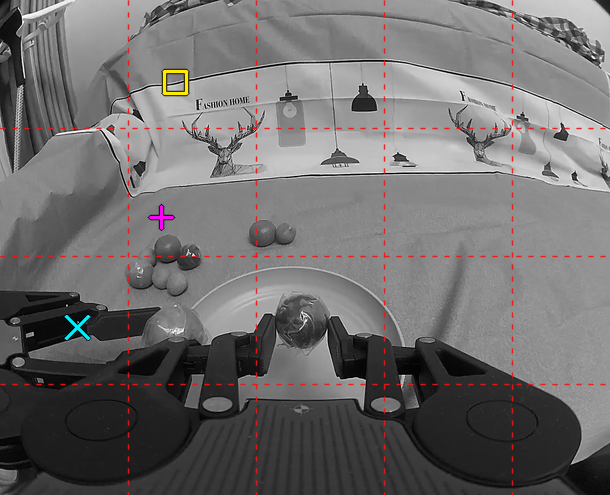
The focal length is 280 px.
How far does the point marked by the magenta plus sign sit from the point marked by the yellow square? Approx. 0.361 m.
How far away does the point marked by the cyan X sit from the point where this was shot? Approx. 0.132 m.
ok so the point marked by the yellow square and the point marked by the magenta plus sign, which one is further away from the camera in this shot The point marked by the yellow square.
